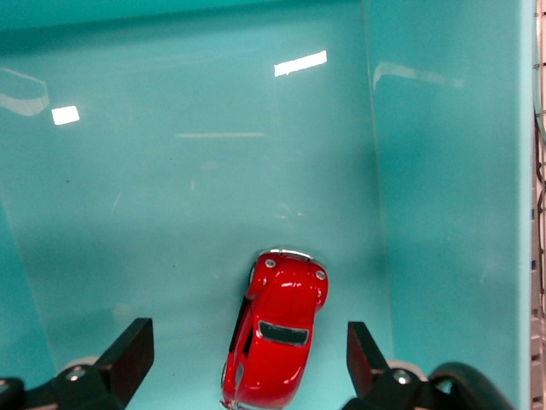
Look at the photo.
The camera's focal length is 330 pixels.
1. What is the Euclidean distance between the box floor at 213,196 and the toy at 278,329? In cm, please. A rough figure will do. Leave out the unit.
8
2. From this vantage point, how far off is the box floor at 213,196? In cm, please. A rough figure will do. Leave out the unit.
20
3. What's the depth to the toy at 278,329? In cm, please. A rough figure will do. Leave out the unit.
18
